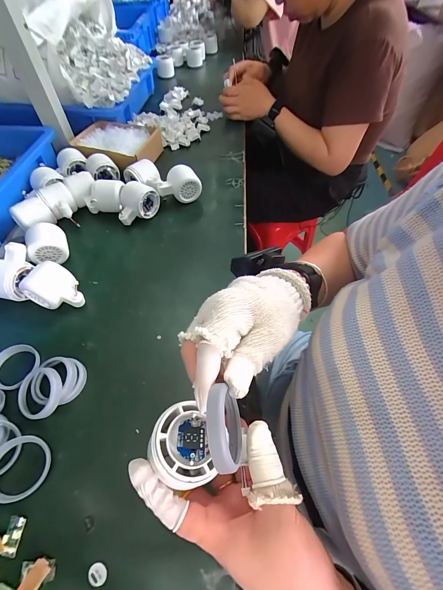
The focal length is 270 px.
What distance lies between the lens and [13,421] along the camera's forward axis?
323mm

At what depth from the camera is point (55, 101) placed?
23.55 inches

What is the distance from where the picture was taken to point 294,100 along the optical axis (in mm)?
768

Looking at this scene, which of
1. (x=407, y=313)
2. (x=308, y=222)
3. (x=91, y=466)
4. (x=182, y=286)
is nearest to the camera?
(x=407, y=313)

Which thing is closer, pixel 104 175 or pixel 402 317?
pixel 402 317

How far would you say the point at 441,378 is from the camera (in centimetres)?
18.3

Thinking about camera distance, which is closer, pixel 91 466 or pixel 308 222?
pixel 91 466

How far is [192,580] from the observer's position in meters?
0.246

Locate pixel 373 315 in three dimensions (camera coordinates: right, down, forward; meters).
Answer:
(0.126, 0.017, 0.226)

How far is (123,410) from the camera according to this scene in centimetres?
33.6

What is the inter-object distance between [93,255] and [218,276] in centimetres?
23.2

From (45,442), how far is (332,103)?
0.942 m

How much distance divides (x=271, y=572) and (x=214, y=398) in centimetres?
11.0

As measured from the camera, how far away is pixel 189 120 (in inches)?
30.93

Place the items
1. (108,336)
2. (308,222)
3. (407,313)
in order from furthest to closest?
(308,222), (108,336), (407,313)

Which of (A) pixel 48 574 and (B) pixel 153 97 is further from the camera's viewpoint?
(B) pixel 153 97

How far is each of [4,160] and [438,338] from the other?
2.806 ft

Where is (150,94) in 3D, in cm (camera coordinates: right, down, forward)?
(-23.3, -65.3, 88.9)

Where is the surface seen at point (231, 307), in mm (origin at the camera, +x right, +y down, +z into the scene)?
(8, 10, 217)

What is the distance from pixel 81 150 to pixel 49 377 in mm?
511

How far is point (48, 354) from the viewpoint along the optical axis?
1.240ft

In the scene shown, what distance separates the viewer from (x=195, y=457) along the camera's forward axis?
19.9 centimetres

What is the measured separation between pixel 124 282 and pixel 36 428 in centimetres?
22.7
